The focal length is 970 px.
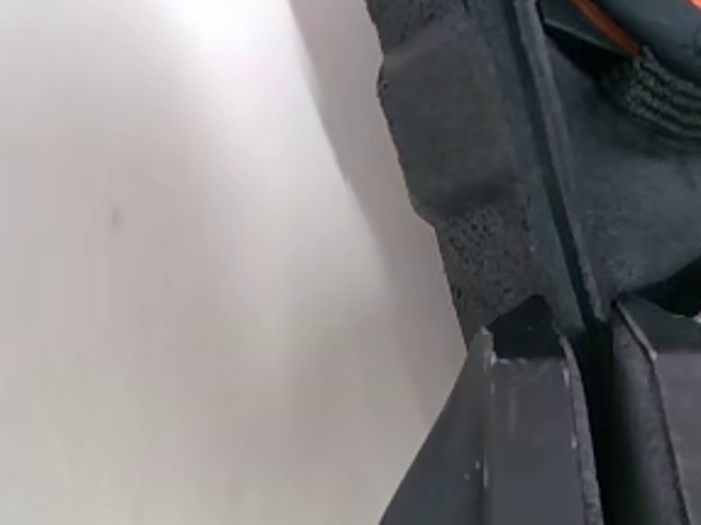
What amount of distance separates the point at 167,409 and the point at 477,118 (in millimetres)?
46

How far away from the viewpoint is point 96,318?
10.9 cm

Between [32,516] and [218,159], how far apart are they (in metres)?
0.04

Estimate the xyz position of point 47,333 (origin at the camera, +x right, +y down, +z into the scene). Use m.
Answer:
(-0.032, 0.008, 0.107)

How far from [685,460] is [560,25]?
0.161 ft

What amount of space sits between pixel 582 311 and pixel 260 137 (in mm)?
50

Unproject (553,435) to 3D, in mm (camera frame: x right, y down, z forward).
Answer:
(15, 13, 69)

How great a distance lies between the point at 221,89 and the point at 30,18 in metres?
0.02

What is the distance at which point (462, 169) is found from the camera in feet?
0.32

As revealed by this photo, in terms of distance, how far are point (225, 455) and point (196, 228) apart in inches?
1.04

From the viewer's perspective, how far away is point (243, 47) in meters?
0.12

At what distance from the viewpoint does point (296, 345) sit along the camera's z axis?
11.6 centimetres

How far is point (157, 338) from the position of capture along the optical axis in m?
0.11

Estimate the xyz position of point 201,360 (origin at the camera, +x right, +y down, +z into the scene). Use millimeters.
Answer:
(-17, 11, 112)

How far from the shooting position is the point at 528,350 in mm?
83

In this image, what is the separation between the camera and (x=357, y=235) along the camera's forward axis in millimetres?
123

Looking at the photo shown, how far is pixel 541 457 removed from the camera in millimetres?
67

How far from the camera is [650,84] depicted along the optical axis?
0.10 meters
